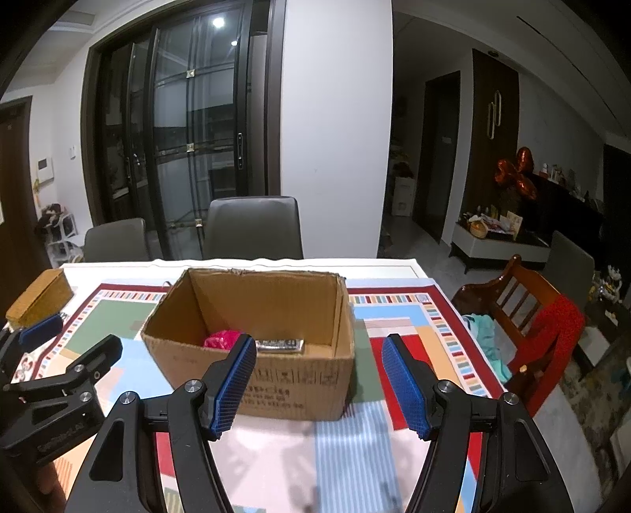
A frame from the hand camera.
Out of the surface at [355, 342] and the surface at [460, 117], the one further from the camera is the surface at [460, 117].
The estimated distance from the surface at [393, 301] to the surface at [260, 276] is 12.6 inches.
Between the surface at [460, 117] and the surface at [368, 467], the distance is 111.5 inches.
Of the surface at [368, 467] and the surface at [439, 323], the one sitting further away is the surface at [439, 323].
The distance from the camera to the surface at [260, 276] is 13.0 inches.
From the viewpoint of this photo, the surface at [393, 301] is 20.6 inches away.
